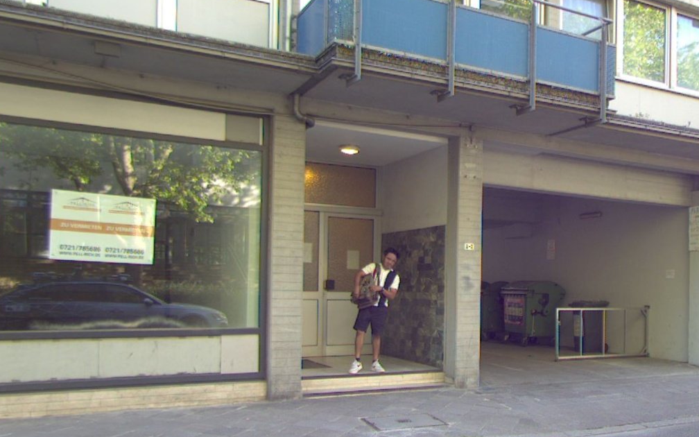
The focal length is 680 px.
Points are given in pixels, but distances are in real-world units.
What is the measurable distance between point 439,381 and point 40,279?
14929mm

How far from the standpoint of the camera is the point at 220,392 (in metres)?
8.12

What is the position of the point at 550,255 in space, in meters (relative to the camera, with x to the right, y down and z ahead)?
(4.74, 0.83, 15.64)

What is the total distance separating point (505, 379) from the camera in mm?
9541

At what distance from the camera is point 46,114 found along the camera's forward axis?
25.4 feet

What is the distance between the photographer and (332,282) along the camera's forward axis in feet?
37.1

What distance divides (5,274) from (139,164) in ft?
38.9

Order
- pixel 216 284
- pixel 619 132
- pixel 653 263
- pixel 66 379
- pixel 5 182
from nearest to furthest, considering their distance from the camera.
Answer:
pixel 66 379 < pixel 619 132 < pixel 216 284 < pixel 653 263 < pixel 5 182

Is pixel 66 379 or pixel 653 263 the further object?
pixel 653 263

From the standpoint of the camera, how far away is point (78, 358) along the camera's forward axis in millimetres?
7681

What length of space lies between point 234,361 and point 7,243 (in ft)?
47.2

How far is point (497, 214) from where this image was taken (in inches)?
622

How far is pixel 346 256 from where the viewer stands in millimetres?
11433

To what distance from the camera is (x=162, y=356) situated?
315 inches

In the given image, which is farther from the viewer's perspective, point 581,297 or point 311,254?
point 581,297

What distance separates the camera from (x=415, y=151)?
1055cm

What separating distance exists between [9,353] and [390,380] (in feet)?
14.2

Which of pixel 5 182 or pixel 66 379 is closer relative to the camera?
pixel 66 379

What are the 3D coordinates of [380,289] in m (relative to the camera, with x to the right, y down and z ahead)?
(0.43, 0.91, 9.18)

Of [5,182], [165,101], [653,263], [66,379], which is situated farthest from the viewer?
[5,182]

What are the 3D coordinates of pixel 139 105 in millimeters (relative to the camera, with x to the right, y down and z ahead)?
(-2244, -1172, 8061)

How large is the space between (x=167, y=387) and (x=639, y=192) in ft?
27.0

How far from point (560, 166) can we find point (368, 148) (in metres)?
3.11
